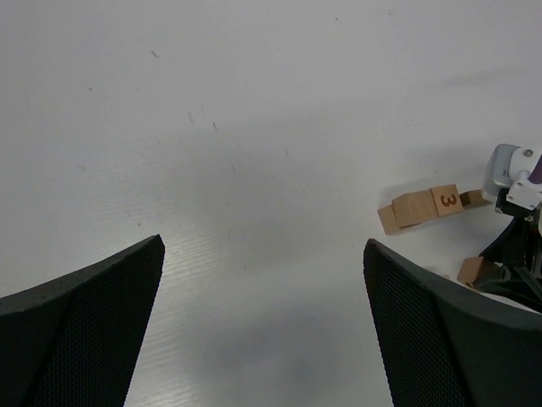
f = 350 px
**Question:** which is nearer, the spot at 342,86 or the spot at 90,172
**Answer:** The spot at 90,172.

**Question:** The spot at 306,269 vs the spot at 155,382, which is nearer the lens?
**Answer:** The spot at 155,382.

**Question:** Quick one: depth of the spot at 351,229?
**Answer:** ~0.390m.

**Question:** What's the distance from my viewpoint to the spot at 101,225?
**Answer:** ~0.346m.

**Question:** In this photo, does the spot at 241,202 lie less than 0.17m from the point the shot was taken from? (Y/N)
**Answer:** N.

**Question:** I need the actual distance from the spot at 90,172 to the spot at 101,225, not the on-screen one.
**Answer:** ~0.058m.

